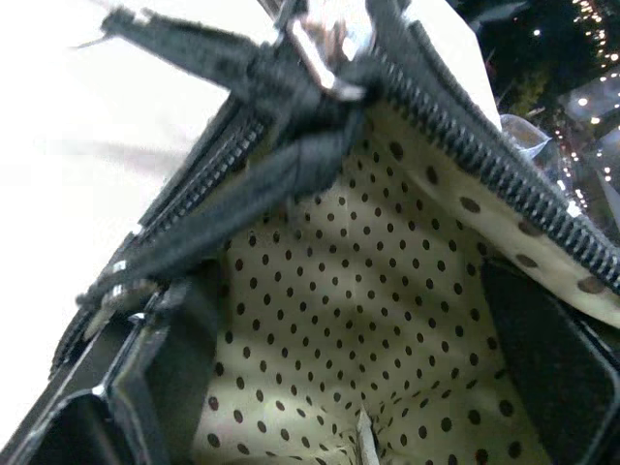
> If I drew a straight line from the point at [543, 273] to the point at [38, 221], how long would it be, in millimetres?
171 millimetres
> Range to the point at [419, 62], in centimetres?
5.3 centimetres
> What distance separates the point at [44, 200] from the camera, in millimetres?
156 millimetres
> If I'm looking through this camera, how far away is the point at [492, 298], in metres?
0.087 metres
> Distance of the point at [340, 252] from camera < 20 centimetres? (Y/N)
Y
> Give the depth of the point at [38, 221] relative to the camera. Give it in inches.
6.0 inches
